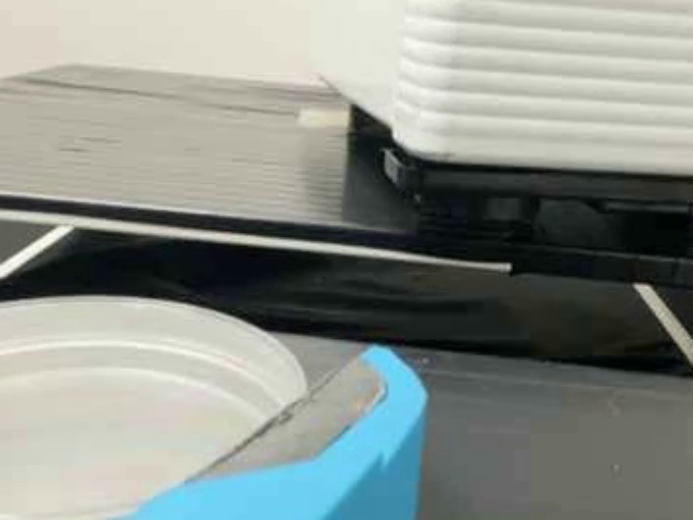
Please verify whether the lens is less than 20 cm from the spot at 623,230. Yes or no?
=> No.
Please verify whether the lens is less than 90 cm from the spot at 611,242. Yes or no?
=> Yes.
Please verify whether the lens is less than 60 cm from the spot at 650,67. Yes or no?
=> Yes.
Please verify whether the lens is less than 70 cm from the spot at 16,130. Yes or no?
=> Yes.
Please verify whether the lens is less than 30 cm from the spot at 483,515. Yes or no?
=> Yes.
